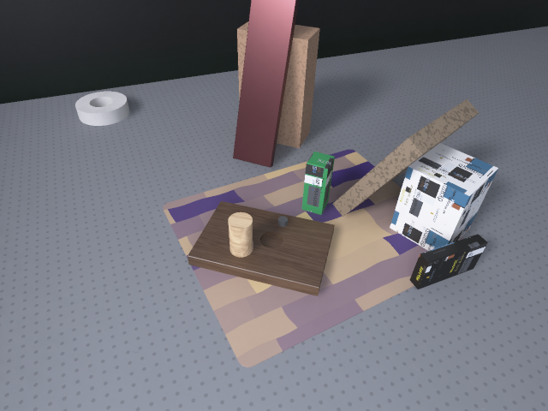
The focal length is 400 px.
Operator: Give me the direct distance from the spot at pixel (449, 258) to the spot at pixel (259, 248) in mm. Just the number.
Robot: 164
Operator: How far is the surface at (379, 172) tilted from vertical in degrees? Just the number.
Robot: 0
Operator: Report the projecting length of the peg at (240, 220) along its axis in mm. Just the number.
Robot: 36
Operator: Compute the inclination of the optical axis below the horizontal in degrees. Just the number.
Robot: 41
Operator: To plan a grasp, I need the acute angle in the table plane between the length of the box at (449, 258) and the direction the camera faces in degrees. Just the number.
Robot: 66
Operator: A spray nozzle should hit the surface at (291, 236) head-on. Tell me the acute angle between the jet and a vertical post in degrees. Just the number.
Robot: 0
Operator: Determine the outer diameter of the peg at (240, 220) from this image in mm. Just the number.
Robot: 21
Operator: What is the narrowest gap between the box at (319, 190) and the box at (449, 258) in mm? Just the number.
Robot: 111
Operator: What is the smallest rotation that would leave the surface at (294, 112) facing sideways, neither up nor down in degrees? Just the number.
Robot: 0
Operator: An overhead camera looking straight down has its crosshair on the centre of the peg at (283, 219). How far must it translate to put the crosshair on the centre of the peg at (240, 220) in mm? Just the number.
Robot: 52
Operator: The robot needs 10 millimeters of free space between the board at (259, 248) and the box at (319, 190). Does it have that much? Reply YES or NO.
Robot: YES.
